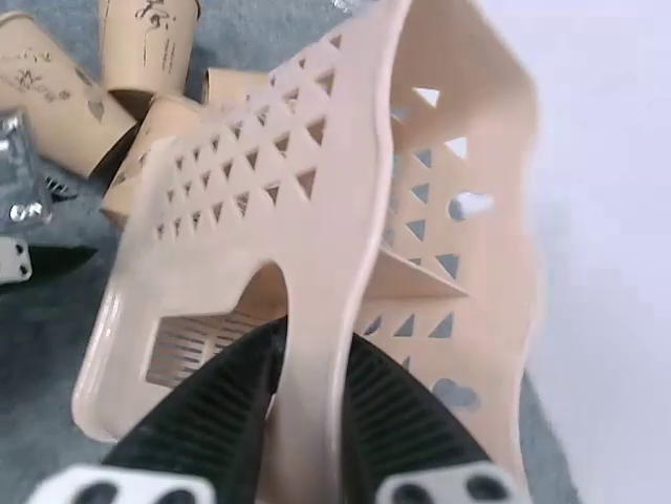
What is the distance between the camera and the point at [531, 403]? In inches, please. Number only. 19.6
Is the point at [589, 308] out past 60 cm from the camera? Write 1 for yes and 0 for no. 0
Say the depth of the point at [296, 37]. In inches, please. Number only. 20.2
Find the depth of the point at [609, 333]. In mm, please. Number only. 450
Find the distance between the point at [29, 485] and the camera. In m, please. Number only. 0.277
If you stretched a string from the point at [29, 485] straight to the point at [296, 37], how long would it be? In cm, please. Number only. 46.0
